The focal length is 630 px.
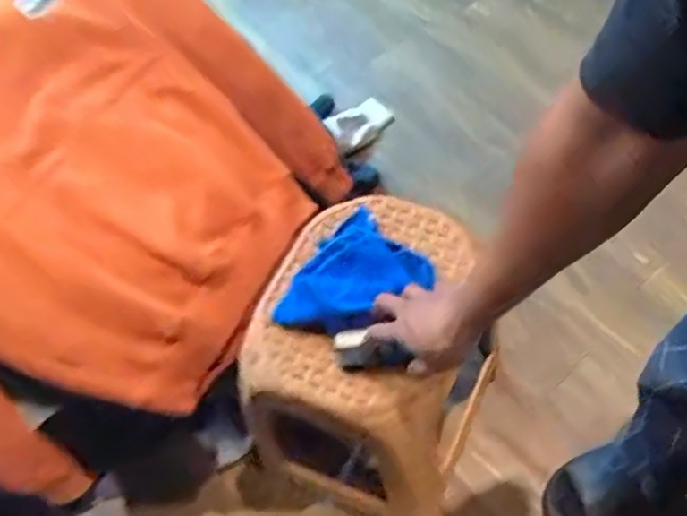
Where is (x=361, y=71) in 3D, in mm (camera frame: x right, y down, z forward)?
(55, -464, 1603)

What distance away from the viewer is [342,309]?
0.75 meters

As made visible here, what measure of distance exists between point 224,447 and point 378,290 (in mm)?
511

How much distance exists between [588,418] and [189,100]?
924 mm

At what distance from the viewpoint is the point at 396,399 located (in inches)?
28.02

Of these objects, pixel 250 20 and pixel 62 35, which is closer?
pixel 62 35

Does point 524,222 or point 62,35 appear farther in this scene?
point 62,35

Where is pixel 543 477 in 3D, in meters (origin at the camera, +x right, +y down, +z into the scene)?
(0.378, 0.415, 1.123)

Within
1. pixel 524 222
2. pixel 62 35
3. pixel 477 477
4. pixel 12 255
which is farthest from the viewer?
pixel 477 477

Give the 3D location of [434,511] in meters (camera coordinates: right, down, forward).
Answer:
(0.152, 0.420, 1.011)

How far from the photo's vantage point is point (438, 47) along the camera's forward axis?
5.600 ft

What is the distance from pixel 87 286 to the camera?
2.665 ft

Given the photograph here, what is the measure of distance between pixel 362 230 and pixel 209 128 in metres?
0.29

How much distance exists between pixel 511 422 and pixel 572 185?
0.88 meters

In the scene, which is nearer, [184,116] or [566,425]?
[184,116]

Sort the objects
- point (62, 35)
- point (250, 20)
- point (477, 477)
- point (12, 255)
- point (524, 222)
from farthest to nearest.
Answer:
point (250, 20), point (477, 477), point (62, 35), point (12, 255), point (524, 222)

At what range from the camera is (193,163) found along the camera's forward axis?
0.94 m

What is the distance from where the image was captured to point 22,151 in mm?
798

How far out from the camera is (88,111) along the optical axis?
829 mm

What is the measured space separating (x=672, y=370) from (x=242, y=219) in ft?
1.92

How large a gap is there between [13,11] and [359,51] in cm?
91.9

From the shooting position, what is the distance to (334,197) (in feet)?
3.77

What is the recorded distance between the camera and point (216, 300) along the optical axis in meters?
0.87
